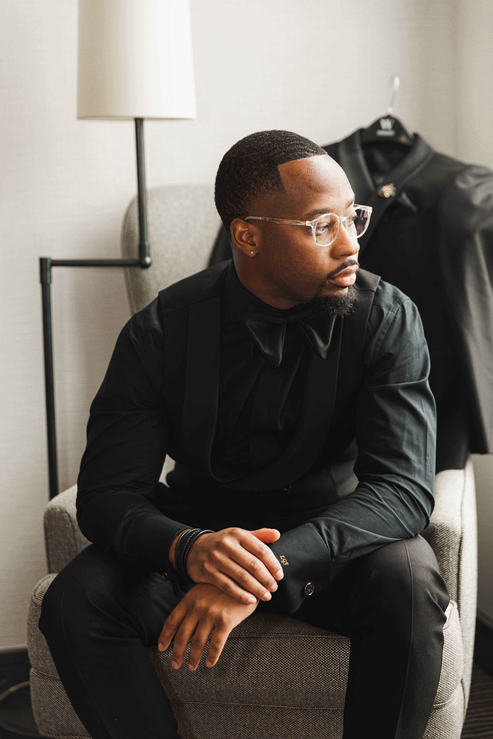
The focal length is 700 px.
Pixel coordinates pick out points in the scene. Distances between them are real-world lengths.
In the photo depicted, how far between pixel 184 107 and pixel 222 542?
3.30 feet

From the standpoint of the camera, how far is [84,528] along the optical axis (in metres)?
1.24

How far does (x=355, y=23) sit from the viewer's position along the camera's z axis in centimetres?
195

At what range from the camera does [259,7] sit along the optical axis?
1.91 m

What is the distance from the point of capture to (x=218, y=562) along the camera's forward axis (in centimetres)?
103

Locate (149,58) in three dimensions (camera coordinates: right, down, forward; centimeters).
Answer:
(-21, -68, 152)

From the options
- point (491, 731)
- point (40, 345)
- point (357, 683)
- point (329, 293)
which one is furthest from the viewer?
point (40, 345)

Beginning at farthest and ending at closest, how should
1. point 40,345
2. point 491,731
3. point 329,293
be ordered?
1. point 40,345
2. point 491,731
3. point 329,293

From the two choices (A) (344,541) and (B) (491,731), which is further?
(B) (491,731)

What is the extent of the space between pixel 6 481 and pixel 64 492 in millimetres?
597

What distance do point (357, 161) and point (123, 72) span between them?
61 cm

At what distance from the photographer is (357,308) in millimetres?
1269

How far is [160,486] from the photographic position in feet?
4.65

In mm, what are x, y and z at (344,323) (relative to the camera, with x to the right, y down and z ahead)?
(178, -83, 1270)

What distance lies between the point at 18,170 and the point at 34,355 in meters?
0.49

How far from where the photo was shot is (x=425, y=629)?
1034 mm

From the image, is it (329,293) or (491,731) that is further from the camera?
(491,731)

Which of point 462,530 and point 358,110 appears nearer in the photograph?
point 462,530

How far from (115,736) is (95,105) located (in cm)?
125

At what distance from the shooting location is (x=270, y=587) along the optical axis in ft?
3.39

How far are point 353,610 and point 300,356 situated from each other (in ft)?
1.47

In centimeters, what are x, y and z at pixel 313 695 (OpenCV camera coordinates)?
(11, 53, 113)

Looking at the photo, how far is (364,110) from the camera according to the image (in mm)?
2008
